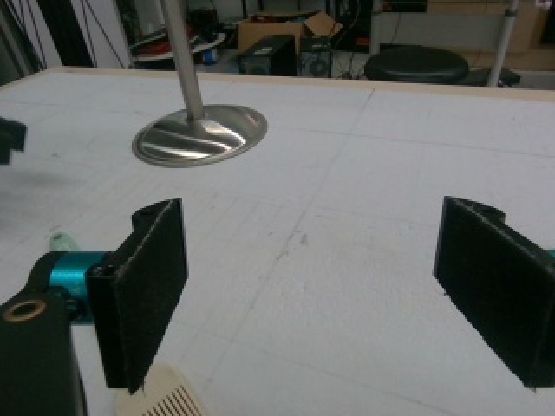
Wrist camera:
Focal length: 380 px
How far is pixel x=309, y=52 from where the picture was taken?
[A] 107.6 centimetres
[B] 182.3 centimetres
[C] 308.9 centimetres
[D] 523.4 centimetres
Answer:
B
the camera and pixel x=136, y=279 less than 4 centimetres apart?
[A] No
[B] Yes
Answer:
A
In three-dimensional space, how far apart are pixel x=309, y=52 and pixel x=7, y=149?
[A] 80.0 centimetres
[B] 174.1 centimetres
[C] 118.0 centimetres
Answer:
B
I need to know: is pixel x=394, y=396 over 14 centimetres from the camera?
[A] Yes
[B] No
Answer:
A
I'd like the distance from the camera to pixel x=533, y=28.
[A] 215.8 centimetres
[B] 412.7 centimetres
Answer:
A
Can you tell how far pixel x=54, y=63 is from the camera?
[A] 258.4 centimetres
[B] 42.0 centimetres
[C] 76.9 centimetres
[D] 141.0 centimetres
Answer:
D
